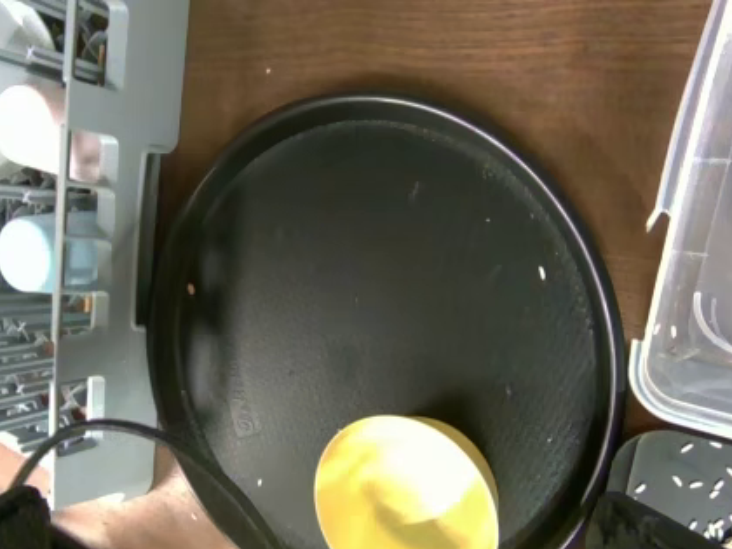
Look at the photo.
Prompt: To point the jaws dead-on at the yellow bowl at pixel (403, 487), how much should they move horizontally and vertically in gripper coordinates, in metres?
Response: 0.058 m right, 0.196 m down

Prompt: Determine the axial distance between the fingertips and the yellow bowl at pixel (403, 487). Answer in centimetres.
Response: 22.8 cm

